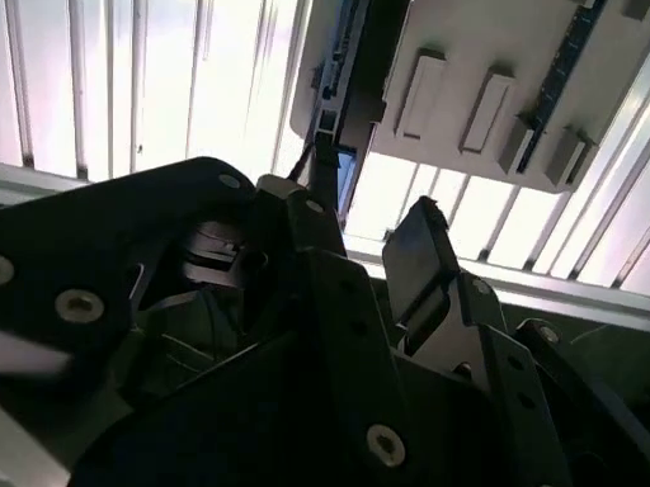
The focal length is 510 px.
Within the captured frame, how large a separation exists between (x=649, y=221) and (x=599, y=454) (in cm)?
35.2

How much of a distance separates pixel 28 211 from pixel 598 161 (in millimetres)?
373

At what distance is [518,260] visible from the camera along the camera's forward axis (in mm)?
408

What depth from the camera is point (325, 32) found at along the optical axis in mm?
311

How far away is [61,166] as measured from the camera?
378 millimetres

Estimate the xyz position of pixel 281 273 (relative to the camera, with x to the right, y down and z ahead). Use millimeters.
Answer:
(-9, 6, 103)

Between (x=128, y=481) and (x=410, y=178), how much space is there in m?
0.334

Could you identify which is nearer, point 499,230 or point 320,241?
point 320,241

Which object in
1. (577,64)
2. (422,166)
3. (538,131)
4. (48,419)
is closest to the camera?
(48,419)

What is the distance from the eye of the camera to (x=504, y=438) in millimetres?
77

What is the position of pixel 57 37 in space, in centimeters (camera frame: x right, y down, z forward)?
(-17.5, -13.5, 32.5)

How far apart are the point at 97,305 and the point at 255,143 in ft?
0.993

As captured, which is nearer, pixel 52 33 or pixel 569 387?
pixel 569 387

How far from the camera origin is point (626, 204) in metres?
0.373

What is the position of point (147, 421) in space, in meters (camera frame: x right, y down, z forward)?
(-0.022, 0.022, 0.064)

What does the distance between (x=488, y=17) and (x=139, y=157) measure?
10.21 inches

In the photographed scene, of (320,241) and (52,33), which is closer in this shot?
(320,241)

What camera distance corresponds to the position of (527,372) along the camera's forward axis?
3.70 inches

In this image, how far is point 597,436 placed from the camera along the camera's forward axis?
9.9 centimetres

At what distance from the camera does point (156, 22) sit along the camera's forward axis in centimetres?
31.7

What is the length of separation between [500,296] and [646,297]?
0.127 meters

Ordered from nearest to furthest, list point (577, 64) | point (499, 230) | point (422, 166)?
point (577, 64), point (422, 166), point (499, 230)

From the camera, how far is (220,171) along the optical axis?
0.113 metres
